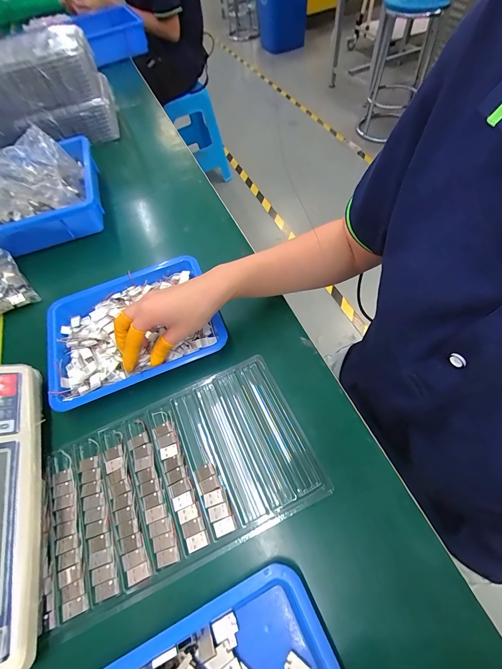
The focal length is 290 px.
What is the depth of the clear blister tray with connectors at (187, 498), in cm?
29.9
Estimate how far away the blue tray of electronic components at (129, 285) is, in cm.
38.7
